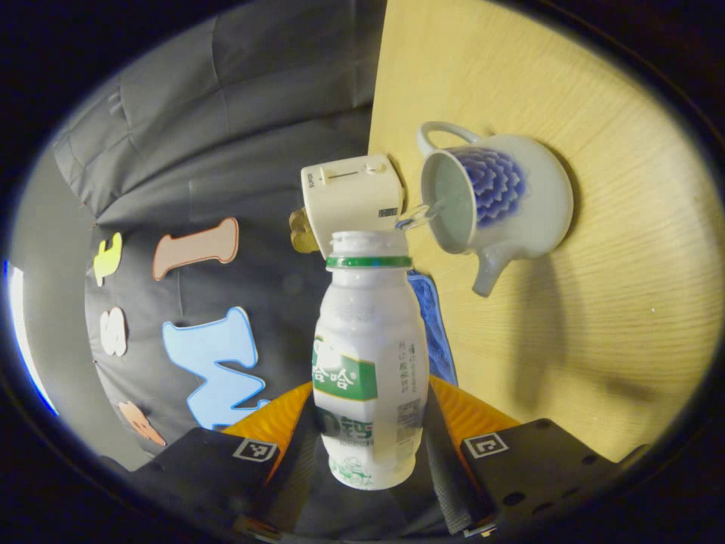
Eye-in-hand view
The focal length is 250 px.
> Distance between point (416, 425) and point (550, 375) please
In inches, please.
5 in.
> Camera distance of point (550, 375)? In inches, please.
5 in.
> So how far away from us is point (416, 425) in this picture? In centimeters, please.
10 cm.
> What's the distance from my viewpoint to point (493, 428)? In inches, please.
3 in.
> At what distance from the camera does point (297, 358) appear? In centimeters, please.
50 cm.
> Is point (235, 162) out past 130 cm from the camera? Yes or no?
No.
